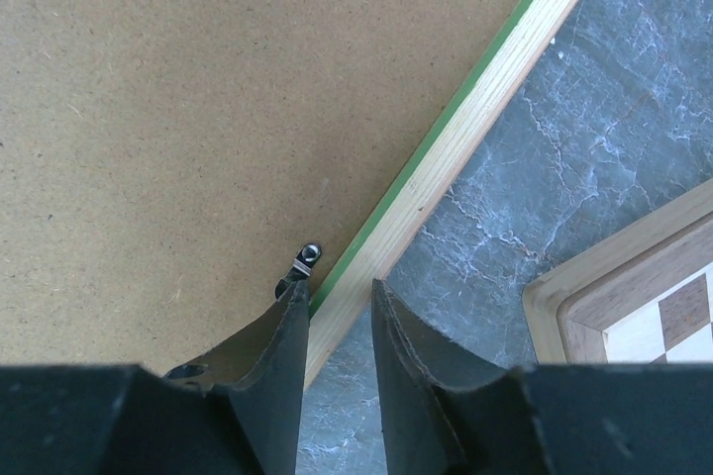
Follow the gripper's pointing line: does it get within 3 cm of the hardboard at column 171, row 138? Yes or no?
no
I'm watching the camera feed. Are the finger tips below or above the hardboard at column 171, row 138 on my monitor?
below
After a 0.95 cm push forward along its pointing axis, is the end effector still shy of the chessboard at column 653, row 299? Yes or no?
yes
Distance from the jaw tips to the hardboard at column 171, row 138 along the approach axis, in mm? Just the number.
25
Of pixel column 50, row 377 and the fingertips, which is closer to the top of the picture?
the fingertips
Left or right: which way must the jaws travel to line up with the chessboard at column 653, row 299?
right
